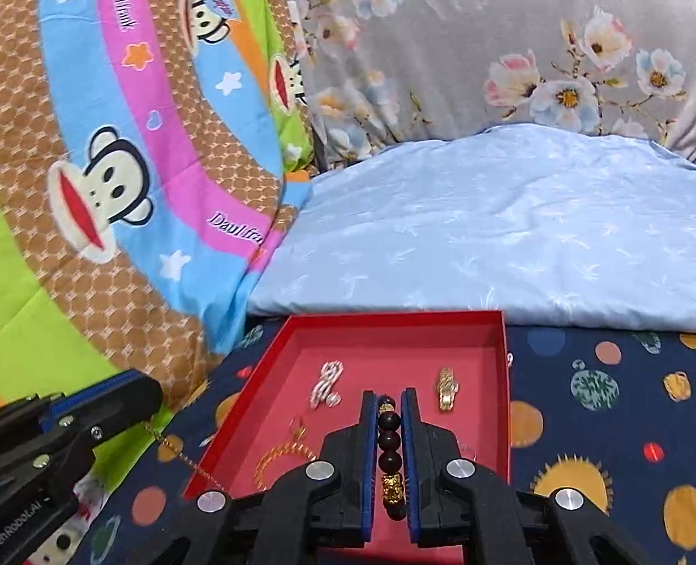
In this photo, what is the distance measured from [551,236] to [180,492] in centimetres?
57.4

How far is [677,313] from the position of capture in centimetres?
26.2

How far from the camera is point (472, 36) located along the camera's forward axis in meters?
0.777

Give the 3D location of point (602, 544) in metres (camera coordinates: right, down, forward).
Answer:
(0.049, 0.052, 0.041)

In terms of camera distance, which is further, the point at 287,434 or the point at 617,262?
the point at 617,262

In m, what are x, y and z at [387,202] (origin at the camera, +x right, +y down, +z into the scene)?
(0.077, -0.163, 0.699)

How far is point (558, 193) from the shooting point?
0.585 metres

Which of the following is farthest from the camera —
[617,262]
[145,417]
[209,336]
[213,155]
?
[213,155]

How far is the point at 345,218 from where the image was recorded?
671 mm

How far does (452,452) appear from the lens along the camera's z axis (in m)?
0.084

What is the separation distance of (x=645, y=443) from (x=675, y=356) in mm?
132

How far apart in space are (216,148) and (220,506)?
74.8 centimetres

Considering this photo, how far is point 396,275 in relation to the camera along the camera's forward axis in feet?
1.496

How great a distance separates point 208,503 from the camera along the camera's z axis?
0.206ft

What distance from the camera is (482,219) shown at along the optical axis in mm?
539

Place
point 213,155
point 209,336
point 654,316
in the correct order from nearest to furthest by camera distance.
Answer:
1. point 654,316
2. point 209,336
3. point 213,155

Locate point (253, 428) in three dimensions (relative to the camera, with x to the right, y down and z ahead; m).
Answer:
(-0.098, 0.143, 0.322)

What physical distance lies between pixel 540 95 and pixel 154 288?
1.075 m

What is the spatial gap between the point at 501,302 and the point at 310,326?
0.219 meters

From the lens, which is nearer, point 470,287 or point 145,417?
point 145,417

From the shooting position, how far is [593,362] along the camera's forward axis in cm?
28.5

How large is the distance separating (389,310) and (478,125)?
85.7cm

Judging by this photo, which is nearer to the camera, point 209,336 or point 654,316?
point 654,316
